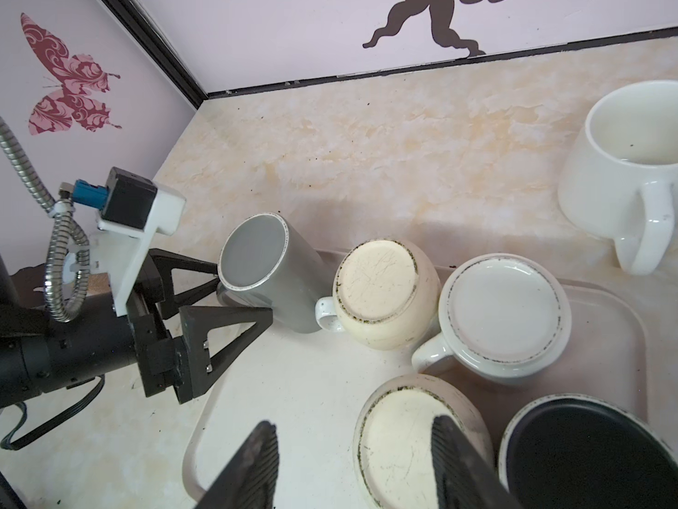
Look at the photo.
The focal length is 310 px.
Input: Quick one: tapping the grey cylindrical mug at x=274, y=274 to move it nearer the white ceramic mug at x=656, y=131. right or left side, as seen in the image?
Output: left
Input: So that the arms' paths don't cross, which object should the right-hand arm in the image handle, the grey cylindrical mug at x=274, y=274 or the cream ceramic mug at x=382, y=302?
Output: the cream ceramic mug
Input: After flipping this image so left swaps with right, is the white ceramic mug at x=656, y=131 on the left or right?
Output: left
